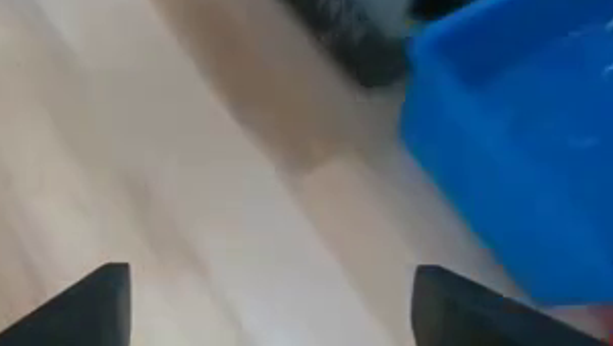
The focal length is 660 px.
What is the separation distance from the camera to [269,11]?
300 mm

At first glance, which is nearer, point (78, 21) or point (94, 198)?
point (94, 198)

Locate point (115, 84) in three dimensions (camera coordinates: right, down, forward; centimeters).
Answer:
(-7.9, -3.7, 26.4)

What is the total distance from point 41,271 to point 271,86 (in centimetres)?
12.1

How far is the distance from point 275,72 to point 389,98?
5.1 centimetres

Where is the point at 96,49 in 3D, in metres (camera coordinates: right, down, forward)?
(-0.089, -0.052, 0.270)

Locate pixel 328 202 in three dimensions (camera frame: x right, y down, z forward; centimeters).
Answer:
(0.8, 1.2, 26.4)

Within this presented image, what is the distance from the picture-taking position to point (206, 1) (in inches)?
11.58

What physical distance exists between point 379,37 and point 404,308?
99 mm

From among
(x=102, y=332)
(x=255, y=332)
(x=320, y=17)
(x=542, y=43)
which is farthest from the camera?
(x=542, y=43)

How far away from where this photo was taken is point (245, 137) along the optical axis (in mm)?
268

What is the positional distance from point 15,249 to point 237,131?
0.098 metres

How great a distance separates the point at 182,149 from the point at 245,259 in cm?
5.1

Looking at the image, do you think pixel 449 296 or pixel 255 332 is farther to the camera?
pixel 255 332

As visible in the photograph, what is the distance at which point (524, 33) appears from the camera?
29.0 cm

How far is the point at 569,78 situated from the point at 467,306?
25.3cm

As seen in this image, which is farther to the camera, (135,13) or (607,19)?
(607,19)

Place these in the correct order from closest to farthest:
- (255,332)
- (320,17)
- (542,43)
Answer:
(255,332)
(320,17)
(542,43)

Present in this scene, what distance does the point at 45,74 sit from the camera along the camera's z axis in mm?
258

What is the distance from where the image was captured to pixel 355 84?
290 mm

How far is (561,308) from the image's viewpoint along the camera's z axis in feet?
0.877

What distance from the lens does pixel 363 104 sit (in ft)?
0.947

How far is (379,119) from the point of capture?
287 mm
